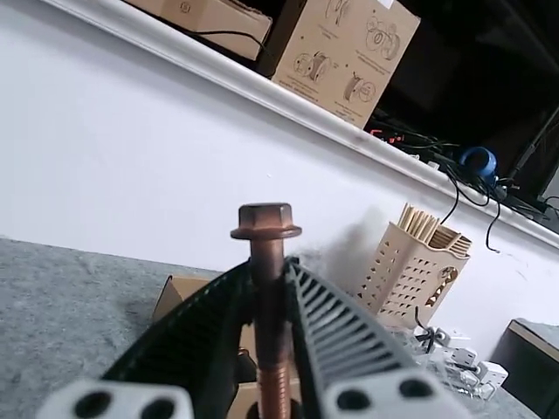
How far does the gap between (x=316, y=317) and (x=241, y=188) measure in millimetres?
471

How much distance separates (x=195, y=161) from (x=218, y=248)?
0.132 metres

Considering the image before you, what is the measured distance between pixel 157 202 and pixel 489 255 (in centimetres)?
76.0

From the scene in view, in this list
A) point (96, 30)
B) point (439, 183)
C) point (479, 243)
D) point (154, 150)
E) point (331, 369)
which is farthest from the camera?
point (479, 243)

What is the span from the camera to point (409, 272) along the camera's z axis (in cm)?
64.6

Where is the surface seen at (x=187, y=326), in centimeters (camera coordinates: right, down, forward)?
(-2.3, 2.9, 9.9)

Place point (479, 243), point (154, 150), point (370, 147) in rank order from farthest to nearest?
point (479, 243) → point (370, 147) → point (154, 150)

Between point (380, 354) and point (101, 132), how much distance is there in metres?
0.454

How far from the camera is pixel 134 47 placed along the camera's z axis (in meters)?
0.447

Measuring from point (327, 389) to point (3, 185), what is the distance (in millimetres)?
473

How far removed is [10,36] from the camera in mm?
395

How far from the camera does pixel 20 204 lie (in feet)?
1.455

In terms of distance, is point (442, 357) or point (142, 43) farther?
point (442, 357)

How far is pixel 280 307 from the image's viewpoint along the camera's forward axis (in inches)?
4.64

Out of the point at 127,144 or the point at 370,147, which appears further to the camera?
the point at 370,147

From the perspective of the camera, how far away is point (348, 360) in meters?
0.088

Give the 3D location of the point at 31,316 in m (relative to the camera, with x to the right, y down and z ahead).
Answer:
(-0.217, 0.091, 0.345)

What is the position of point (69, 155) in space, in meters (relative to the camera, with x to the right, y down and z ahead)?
(-0.240, -0.065, 0.452)

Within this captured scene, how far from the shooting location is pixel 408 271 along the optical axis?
64.3cm

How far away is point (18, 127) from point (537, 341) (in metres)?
1.241

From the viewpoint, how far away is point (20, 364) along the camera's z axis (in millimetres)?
290

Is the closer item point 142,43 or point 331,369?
point 331,369

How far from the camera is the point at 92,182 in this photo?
471 millimetres
